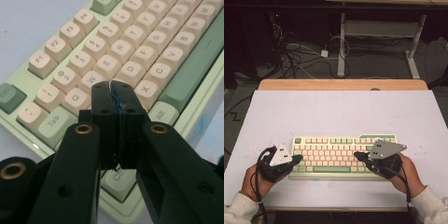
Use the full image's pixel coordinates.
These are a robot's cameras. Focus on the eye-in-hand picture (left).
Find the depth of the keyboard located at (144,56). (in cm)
I'd estimate 15.8 cm.
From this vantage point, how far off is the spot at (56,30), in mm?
The camera is 231 mm from the spot at (56,30).
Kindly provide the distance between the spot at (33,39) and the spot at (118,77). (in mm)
I get 135 mm.
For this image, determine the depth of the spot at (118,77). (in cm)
About 15.4 cm.
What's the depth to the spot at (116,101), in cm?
Looks like 9.3 cm.
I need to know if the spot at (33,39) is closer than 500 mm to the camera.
Yes
